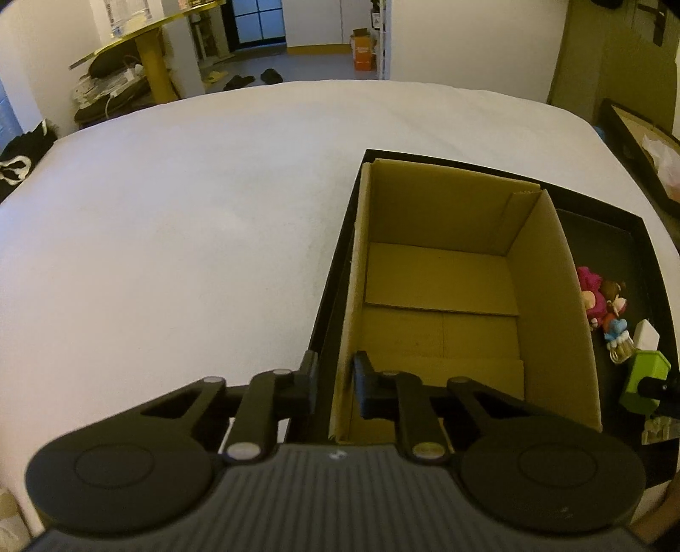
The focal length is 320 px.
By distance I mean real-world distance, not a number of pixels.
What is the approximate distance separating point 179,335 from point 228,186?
219 mm

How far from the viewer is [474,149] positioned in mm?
420

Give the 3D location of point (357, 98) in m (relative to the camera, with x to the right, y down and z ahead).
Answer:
(0.043, -0.357, 0.536)

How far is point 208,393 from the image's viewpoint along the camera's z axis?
8.6cm

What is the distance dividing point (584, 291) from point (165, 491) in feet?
1.105

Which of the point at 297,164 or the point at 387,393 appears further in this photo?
the point at 297,164

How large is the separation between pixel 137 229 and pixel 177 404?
14.75 inches

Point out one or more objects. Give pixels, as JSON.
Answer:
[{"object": "yellow table", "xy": [144, 38]}]

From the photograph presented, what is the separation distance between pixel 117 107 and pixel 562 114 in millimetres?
1590

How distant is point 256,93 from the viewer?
593 millimetres

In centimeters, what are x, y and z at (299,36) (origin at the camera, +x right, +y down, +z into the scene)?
(-29.3, -205.1, 202.1)

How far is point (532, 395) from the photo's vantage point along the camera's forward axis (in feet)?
0.638

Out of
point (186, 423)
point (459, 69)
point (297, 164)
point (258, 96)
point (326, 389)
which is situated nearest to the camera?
point (186, 423)

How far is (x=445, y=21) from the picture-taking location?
1.028 meters

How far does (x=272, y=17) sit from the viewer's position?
7.072 feet

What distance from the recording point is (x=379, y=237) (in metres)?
0.288

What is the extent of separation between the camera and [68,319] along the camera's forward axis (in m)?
0.289

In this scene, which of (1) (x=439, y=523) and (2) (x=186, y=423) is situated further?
(2) (x=186, y=423)
